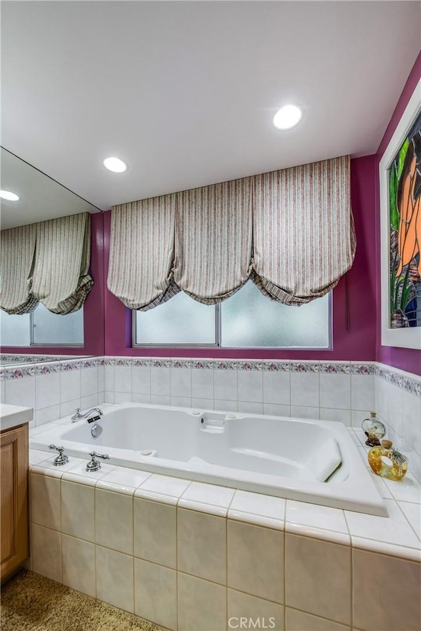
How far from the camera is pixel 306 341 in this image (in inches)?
78.9

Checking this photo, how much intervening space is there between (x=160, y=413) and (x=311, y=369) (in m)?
1.23

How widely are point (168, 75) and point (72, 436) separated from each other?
6.81 feet

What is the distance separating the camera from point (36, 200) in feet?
6.49

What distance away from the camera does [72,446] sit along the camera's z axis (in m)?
1.39

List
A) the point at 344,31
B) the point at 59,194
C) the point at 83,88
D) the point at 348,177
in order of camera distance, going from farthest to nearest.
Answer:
1. the point at 59,194
2. the point at 348,177
3. the point at 83,88
4. the point at 344,31

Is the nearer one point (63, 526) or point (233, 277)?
point (63, 526)

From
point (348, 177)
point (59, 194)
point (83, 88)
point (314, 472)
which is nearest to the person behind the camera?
point (83, 88)

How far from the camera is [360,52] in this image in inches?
42.6

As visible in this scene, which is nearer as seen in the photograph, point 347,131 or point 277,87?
point 277,87

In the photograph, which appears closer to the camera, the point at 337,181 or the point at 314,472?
the point at 314,472

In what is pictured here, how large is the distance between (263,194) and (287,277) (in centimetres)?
66

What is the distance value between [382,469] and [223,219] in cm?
182

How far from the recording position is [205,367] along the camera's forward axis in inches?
83.9

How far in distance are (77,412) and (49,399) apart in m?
0.23

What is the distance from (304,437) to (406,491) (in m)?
0.76

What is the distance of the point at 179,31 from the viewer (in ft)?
3.29

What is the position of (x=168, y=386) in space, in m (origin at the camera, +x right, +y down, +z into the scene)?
(-0.36, 0.61, 2.23)

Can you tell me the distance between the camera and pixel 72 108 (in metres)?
1.34

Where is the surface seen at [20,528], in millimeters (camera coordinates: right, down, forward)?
(-862, 967, 1165)

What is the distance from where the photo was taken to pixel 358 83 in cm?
121

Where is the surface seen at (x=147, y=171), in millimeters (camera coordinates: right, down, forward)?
(-469, -1063, 1902)

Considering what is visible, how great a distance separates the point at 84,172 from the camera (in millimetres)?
1913
